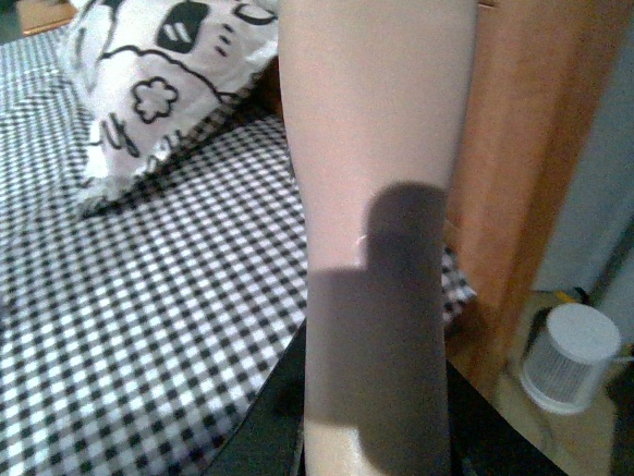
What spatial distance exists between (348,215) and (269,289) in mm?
345

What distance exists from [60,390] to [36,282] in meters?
0.151

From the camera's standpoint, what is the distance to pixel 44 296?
17.54 inches

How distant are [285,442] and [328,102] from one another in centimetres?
5.6

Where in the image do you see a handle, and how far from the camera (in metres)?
(378, 132), 0.073 metres

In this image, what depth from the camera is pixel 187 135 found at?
1.764 feet

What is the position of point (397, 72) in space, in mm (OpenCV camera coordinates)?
(14, -29, 74)

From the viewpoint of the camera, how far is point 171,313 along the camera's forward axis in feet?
1.335

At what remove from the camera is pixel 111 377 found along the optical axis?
0.370 metres

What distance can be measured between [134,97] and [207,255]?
216 mm

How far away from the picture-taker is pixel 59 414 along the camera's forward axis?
1.157 feet

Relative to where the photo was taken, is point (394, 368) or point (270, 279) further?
point (270, 279)

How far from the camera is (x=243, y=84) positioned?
55.1cm

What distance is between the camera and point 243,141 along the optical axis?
60.4cm

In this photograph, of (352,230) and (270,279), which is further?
(270,279)

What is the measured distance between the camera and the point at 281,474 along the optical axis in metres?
0.059

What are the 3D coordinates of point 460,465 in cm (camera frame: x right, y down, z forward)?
(2.2, 3.5, 6.6)

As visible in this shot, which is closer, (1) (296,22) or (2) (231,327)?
(1) (296,22)
